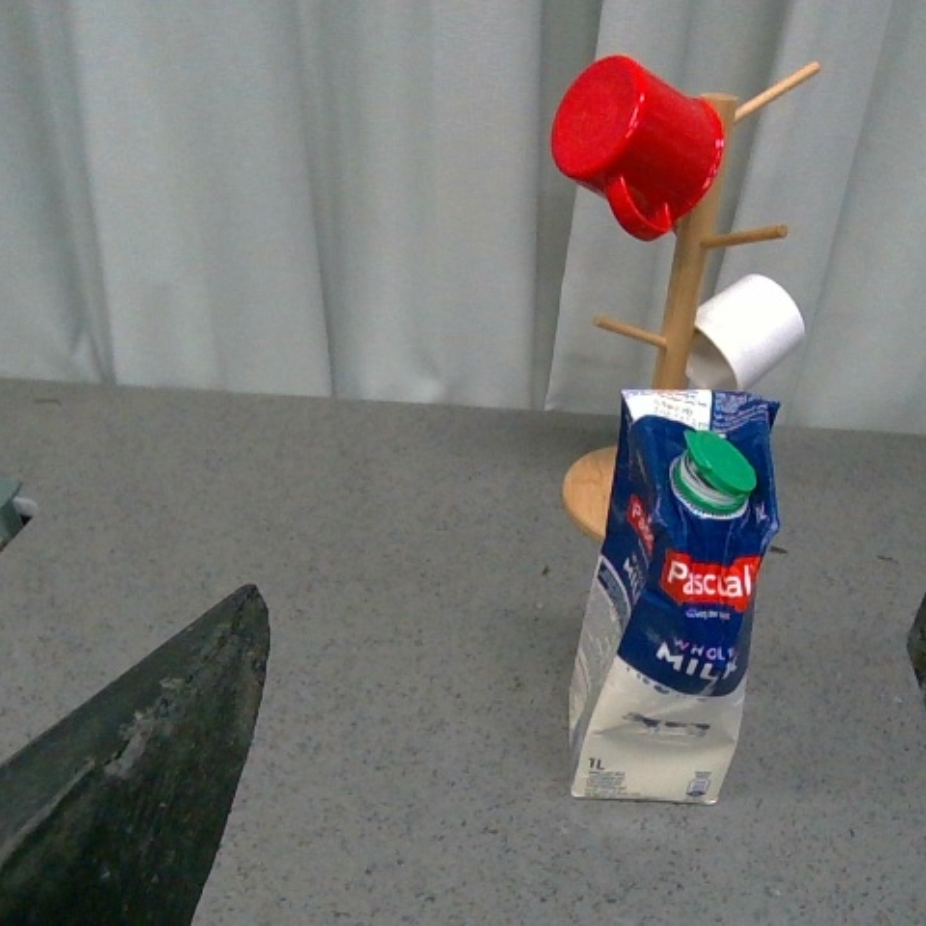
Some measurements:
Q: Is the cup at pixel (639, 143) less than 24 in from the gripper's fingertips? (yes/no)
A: yes
